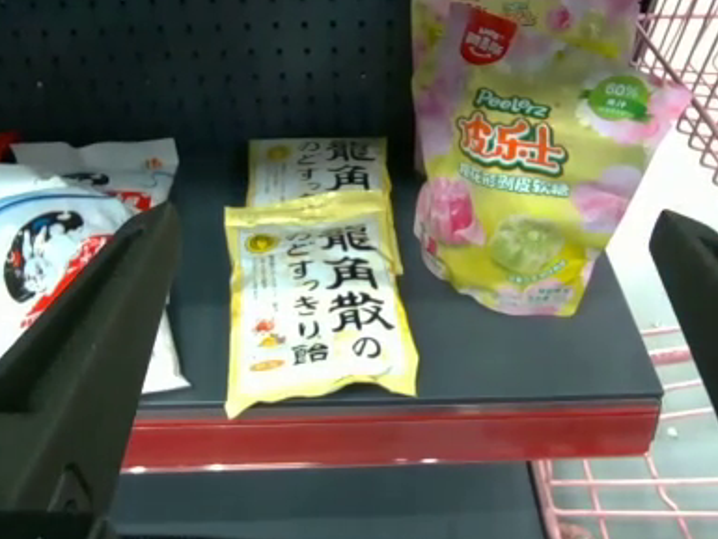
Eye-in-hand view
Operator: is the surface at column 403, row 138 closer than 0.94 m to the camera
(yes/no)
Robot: Yes
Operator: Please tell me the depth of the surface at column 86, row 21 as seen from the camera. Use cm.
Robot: 48.7 cm
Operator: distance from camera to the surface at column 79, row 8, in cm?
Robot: 48.0 cm
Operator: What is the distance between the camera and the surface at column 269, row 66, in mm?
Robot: 516 mm
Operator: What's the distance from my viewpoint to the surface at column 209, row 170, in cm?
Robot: 55.2 cm
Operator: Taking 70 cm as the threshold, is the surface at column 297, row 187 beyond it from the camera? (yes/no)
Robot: No
